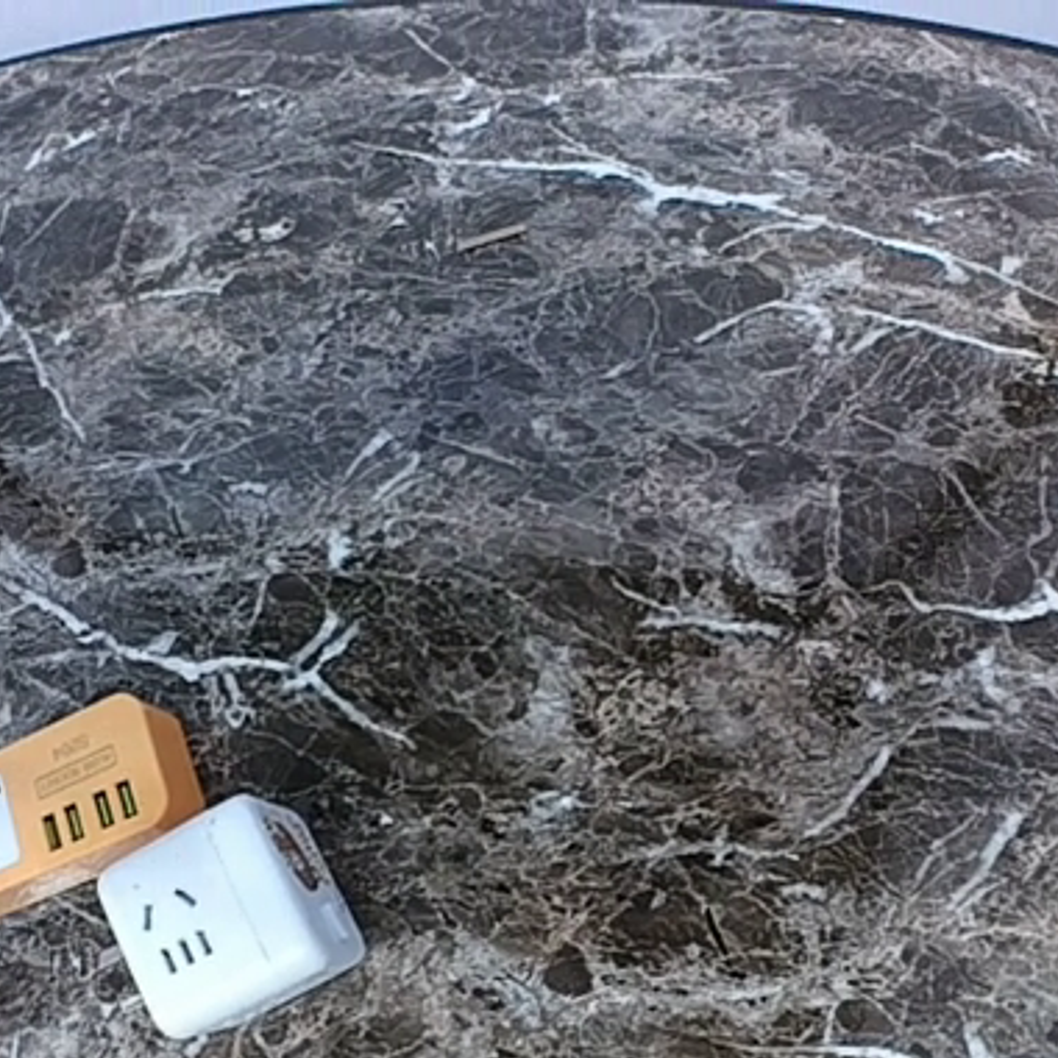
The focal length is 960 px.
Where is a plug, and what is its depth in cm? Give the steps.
Position in the image: (229, 917)
Edges: (181, 826), (272, 1008)
Span in the image = √((272 − 181)² + (1008 − 826)²) = 203 px
Physical span ≈ 5.9 cm
Distance from the camera = focal length × physical span / span in the image = 960 × 5.9 / 203 = 27.9 cm
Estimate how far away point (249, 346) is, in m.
0.38
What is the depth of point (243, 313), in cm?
38.4
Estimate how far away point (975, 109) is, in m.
0.36
